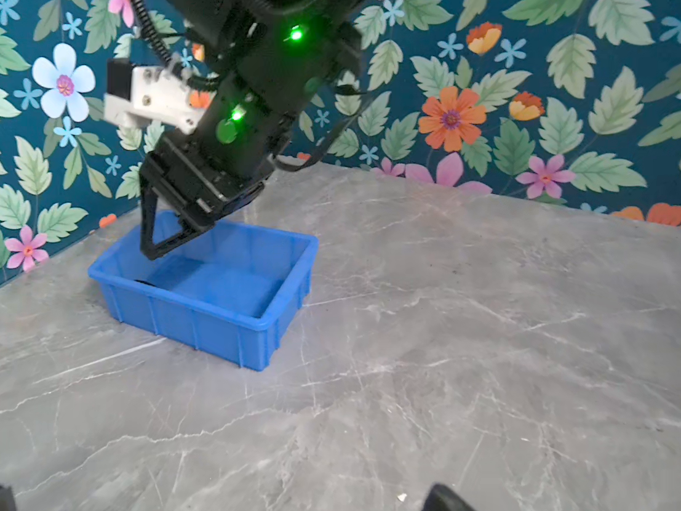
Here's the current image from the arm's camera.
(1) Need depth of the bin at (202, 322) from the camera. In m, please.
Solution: Maybe 0.347 meters.
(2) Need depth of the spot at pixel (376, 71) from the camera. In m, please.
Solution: Maybe 0.681 meters.
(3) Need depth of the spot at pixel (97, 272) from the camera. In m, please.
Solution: Maybe 0.355 meters.
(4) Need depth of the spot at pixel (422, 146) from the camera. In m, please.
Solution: Maybe 0.703 meters.
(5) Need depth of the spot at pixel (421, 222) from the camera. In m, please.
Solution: Maybe 0.583 meters.
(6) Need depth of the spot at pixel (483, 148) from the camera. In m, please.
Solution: Maybe 0.674 meters.
